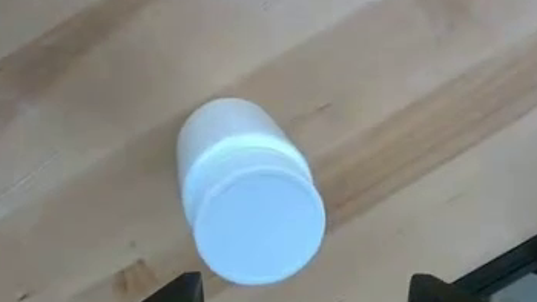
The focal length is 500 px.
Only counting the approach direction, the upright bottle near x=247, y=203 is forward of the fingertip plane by 2.7 centimeters.
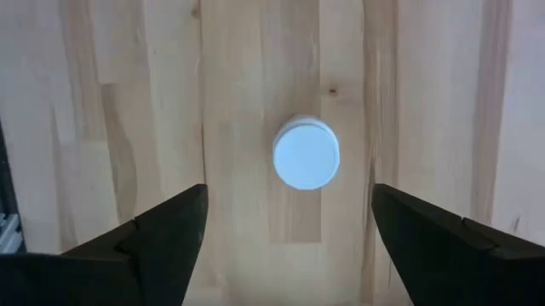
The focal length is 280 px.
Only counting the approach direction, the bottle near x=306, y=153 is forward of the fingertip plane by 4.2 centimeters.
